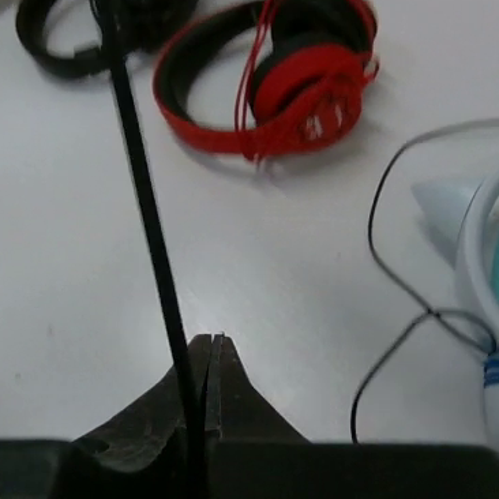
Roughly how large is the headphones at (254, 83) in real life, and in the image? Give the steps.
Real span ≈ 17.1 cm
Opposite edges: (162, 113), (372, 47)
Span in pixels = √((372 − 162)² + (113 − 47)²) = 220 px
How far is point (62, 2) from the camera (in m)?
0.590
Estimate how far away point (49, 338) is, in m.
0.403
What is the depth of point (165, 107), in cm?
43.5
